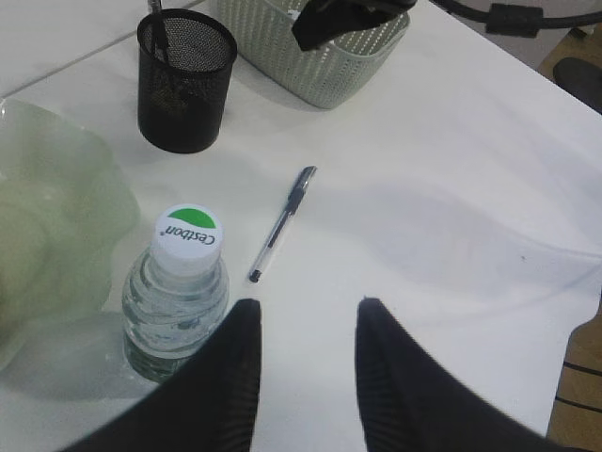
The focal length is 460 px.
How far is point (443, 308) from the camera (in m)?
0.46
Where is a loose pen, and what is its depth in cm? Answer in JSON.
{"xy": [282, 224], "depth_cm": 44.7}
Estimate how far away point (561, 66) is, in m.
2.41
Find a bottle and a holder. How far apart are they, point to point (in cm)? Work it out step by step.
Bottle: pixel (179, 291), depth ~ 22.8 cm
Holder: pixel (186, 80), depth ~ 38.7 cm
Gap in the image plane ~ 15.2 cm
Depth gap = 38.7 - 22.8 = 15.9 cm
Total distance = sqrt(gap in the image plane**2 + depth gap**2) = sqrt(15.2**2 + 15.9**2) = 22.0 cm
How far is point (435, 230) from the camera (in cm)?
50.8
